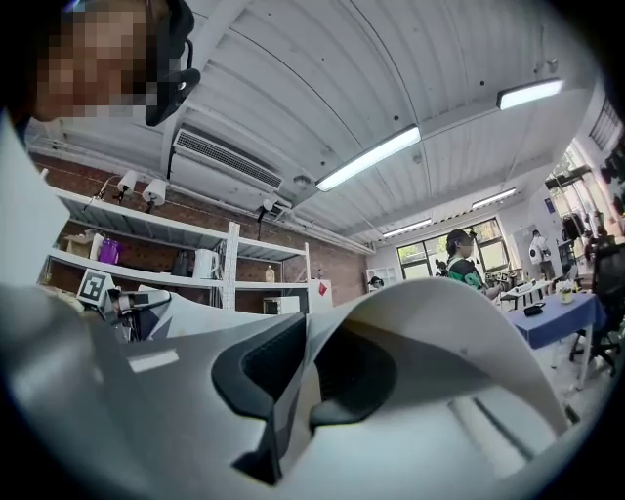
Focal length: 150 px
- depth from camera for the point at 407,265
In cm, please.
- About 435.9 centimetres.
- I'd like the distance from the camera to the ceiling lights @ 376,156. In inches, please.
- Its depth is about 50.1 inches.
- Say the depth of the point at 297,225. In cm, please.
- It's 261.0 centimetres away.
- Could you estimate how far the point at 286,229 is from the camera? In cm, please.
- Close to 279.4 centimetres.
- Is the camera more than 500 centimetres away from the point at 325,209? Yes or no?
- No
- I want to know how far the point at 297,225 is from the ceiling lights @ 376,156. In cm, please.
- Close to 168.9 centimetres.
